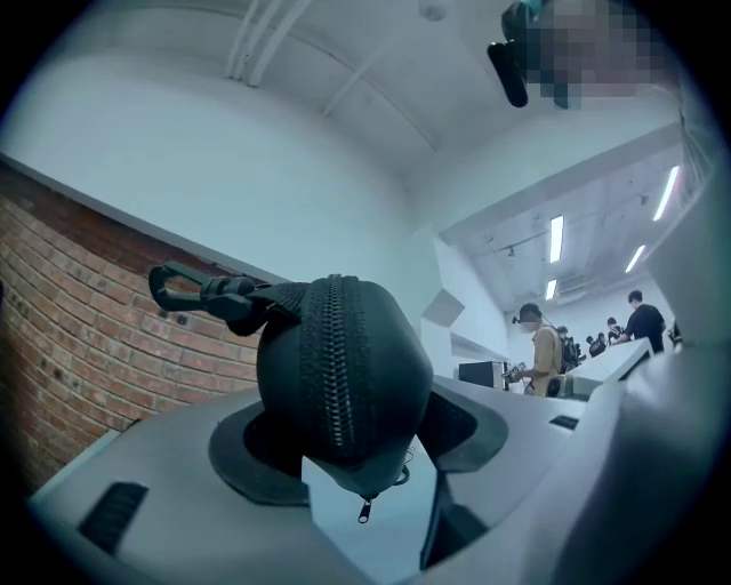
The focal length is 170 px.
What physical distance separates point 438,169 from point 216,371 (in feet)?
7.293

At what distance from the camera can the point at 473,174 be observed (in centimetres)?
111.2

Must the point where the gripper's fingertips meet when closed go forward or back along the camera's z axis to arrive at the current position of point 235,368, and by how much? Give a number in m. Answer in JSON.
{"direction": "forward", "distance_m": 0.384}

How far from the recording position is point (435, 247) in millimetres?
1145

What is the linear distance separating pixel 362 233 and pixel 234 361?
0.913 m

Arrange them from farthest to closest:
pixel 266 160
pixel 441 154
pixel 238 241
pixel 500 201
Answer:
1. pixel 441 154
2. pixel 500 201
3. pixel 266 160
4. pixel 238 241

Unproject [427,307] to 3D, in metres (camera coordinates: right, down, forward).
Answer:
(0.403, 0.106, 1.036)

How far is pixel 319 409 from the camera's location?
0.198 ft

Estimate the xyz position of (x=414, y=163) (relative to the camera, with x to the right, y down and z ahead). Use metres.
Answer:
(0.601, -1.509, 1.727)

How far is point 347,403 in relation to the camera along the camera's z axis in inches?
2.43

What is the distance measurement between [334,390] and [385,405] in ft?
0.075

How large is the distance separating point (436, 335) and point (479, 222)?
0.901m

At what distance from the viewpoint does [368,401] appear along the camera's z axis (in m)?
0.063

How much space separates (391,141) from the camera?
59.99 inches

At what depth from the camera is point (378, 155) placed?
1690 millimetres

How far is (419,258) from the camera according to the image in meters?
1.202

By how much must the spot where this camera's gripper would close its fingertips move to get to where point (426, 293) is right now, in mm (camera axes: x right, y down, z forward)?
(398, -40, 957)

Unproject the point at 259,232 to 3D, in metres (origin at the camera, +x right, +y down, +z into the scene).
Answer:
(-0.415, -0.235, 0.611)

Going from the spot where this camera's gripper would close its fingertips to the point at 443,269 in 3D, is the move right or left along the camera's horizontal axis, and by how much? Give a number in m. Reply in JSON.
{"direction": "right", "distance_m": 0.540}

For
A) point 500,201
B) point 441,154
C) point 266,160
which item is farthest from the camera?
point 441,154

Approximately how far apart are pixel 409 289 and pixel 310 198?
0.846 m

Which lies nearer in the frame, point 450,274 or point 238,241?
point 238,241

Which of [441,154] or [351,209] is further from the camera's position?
[441,154]

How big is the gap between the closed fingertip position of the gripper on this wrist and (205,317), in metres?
0.667

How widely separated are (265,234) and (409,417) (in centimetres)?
75.2

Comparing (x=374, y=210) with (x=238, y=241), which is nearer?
(x=238, y=241)

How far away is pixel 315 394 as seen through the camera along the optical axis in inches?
2.41
